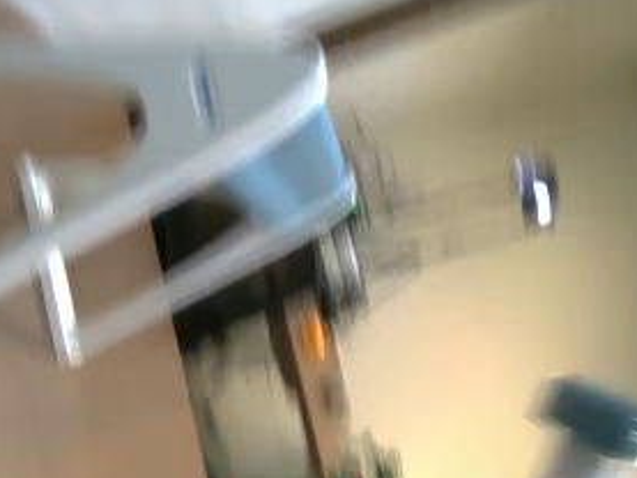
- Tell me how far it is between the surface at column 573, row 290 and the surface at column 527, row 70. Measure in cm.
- Approximately 113.4 centimeters.
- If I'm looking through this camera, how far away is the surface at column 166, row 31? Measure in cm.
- Approximately 92.3 centimeters.
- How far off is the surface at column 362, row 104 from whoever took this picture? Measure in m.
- Approximately 3.807 meters.
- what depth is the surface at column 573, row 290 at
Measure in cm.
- Approximately 390.4 centimeters.
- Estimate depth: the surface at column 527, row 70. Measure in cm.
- Approximately 384.2 centimeters.
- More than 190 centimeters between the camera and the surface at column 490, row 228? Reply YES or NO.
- YES.
